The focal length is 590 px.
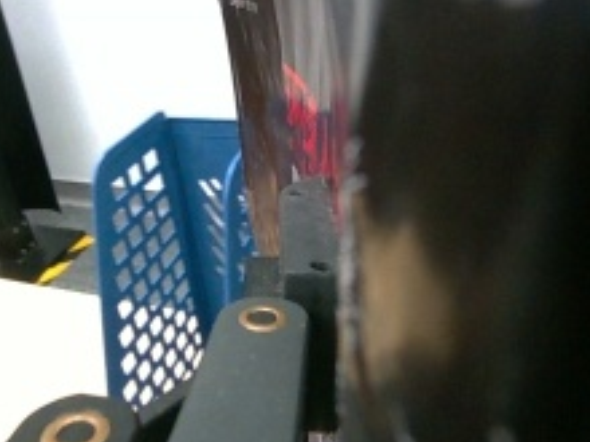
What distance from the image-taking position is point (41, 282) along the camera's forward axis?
176.0cm

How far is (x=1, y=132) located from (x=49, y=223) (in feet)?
1.35

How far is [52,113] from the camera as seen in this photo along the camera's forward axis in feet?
6.04

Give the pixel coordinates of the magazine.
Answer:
(526, 215)

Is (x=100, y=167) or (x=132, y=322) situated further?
(x=132, y=322)

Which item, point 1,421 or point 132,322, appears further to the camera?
point 1,421

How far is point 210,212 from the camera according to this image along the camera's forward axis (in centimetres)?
42.5

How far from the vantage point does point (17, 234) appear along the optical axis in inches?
70.45

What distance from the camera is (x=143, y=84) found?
168.2 cm

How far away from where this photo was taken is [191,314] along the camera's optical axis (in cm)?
45.8

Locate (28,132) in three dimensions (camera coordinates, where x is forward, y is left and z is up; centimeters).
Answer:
(162.3, 75.4, 25.1)

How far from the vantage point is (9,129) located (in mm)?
1624

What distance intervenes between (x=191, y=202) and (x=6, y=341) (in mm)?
331

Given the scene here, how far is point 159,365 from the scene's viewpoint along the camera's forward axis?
422 millimetres

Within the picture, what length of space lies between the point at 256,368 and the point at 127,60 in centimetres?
172.5

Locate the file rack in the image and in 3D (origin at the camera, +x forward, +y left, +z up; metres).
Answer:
[164,255], at (0.440, 0.098, -0.026)

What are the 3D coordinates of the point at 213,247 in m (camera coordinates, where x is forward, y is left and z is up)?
(0.441, 0.062, -0.020)

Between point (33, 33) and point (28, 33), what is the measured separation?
0.060 feet
